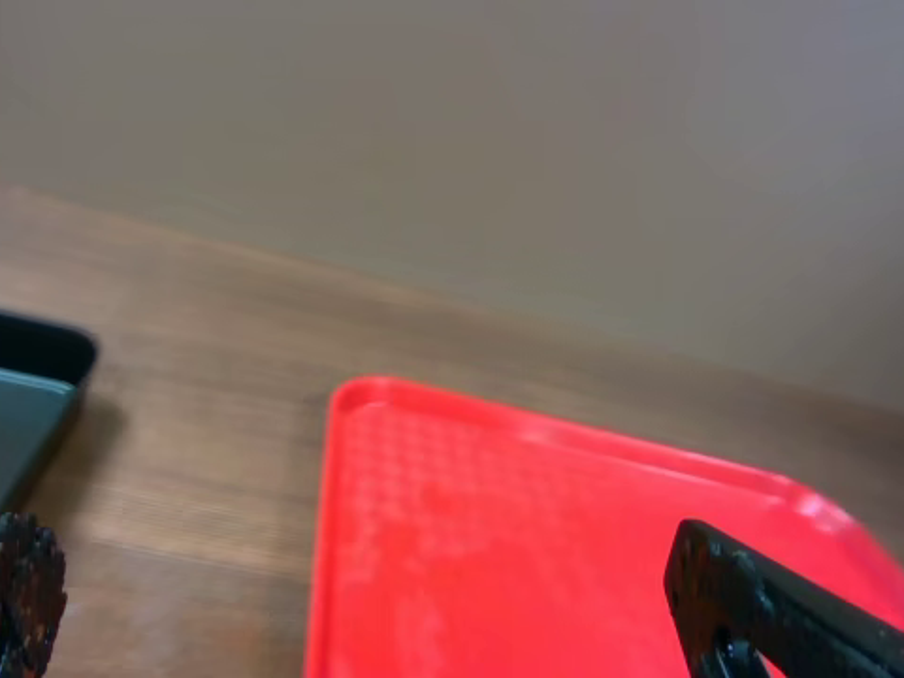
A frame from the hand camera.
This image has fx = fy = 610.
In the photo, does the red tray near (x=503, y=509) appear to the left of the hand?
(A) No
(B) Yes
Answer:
A
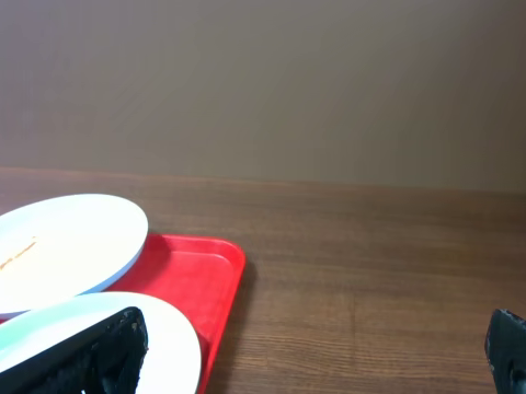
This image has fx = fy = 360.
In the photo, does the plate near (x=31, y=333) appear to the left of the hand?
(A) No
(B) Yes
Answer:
B
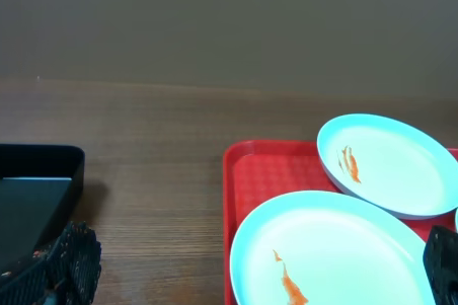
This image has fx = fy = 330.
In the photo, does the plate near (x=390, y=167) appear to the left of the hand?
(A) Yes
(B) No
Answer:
B
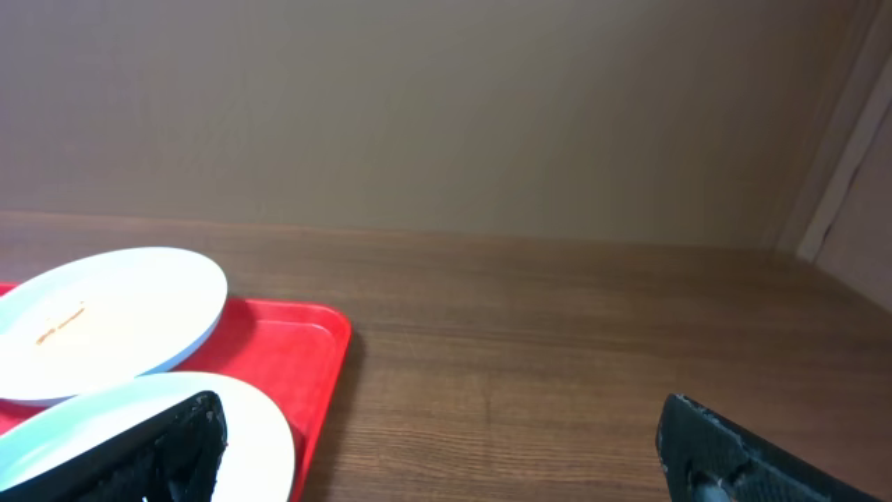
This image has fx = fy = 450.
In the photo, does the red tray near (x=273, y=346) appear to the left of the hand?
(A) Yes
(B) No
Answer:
A
